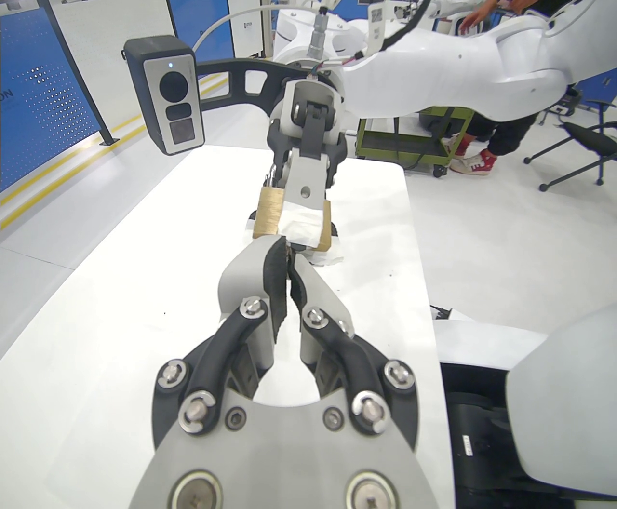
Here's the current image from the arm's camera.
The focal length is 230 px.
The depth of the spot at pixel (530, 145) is 2.15 m.
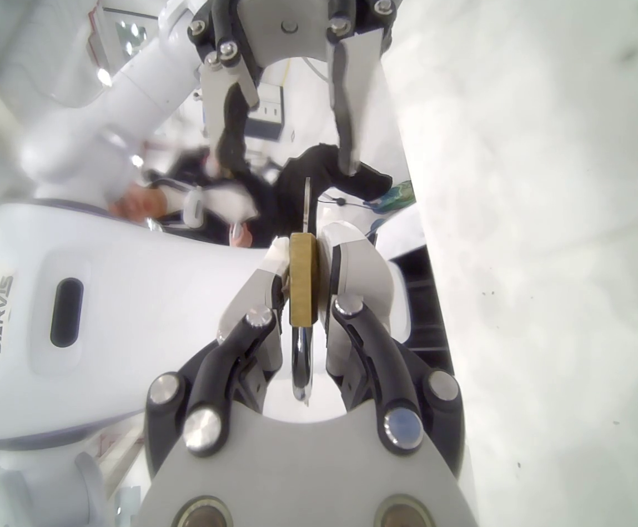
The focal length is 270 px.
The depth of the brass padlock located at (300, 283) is 0.10 m.
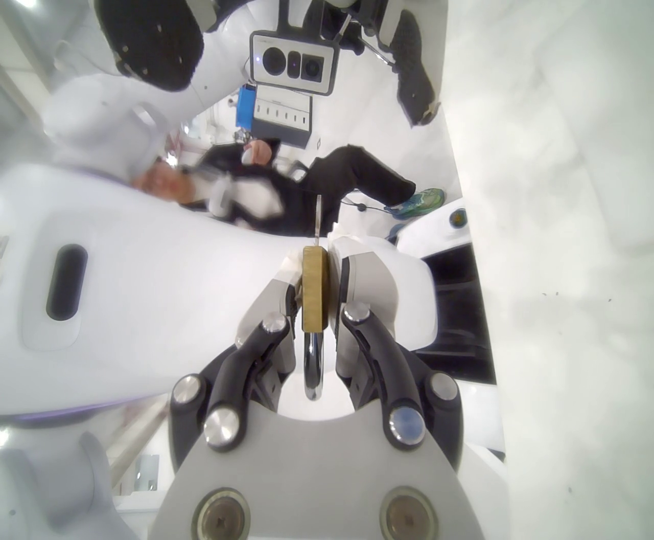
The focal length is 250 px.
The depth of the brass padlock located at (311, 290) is 0.10 m.
